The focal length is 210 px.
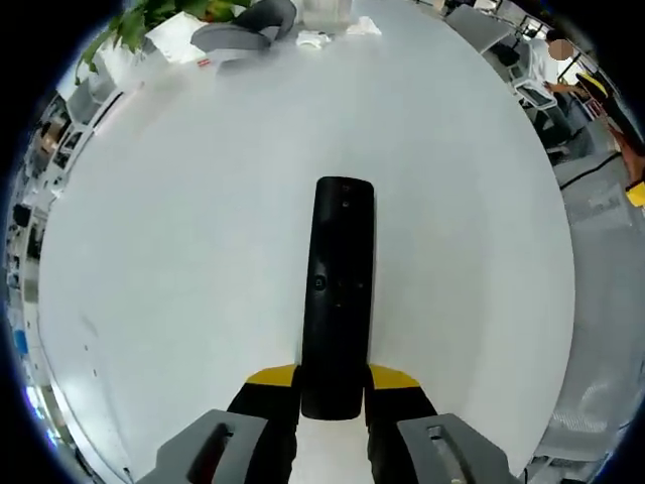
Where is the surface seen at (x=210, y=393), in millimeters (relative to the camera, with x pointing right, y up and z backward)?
(-93, -101, -116)

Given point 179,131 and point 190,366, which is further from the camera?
point 179,131

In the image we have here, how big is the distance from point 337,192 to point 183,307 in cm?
13.5

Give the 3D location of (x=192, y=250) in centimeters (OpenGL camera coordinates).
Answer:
(-10.4, 0.6, -13.2)

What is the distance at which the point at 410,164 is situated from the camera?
147 mm

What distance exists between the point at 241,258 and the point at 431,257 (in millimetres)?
129

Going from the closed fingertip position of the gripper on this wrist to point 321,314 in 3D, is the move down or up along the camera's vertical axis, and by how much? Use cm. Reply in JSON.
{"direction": "up", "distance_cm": 2.0}

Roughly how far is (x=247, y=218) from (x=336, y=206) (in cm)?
6.3

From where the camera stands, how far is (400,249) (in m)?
0.14

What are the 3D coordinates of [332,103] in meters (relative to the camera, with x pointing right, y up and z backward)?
(-0.002, 0.141, -0.156)

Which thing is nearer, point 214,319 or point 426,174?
point 214,319

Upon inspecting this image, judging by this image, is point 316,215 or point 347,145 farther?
point 347,145

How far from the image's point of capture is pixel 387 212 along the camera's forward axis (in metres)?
0.14

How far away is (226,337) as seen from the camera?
12.4 centimetres

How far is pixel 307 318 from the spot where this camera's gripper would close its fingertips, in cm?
2.3

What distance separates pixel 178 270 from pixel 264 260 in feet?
0.24

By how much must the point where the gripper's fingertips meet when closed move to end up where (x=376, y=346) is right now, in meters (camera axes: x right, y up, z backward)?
(0.029, -0.005, -0.002)

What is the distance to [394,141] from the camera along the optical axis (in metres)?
0.15

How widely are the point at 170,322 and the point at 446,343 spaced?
8.09 inches

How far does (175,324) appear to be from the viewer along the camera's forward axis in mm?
123

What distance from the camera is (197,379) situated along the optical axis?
4.61 inches

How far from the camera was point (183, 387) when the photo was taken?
0.12m

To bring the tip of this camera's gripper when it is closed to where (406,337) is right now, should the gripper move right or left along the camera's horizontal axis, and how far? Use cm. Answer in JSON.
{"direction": "right", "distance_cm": 5.0}

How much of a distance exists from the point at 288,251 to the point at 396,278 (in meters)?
0.07

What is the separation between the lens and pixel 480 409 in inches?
4.60
